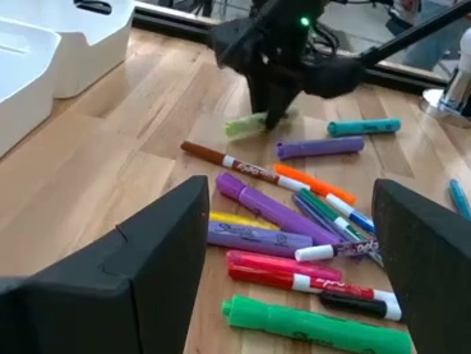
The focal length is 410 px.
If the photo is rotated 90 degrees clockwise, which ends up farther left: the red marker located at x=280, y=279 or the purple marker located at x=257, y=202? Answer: The red marker.
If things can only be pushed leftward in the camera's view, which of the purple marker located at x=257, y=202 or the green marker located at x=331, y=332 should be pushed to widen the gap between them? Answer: The purple marker.
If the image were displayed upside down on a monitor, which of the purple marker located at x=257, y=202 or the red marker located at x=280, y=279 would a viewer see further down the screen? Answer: The purple marker.
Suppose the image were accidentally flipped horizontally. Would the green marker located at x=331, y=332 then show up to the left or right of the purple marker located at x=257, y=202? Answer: Left.
